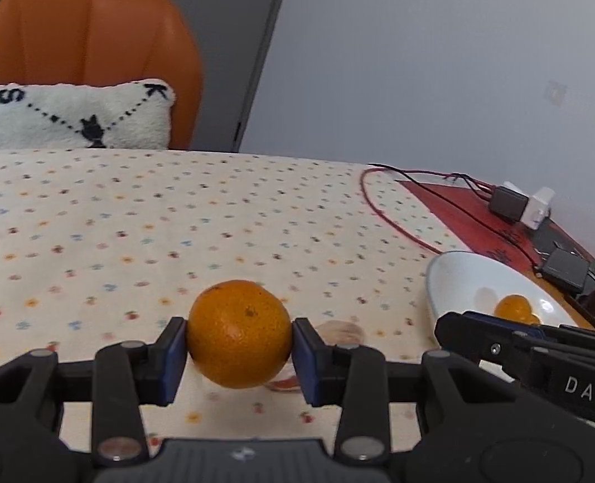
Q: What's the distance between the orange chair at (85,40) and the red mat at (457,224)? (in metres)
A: 0.752 metres
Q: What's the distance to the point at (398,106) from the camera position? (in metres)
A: 1.203 metres
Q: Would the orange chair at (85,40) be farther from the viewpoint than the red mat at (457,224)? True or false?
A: True
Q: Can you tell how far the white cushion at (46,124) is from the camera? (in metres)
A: 0.572 metres
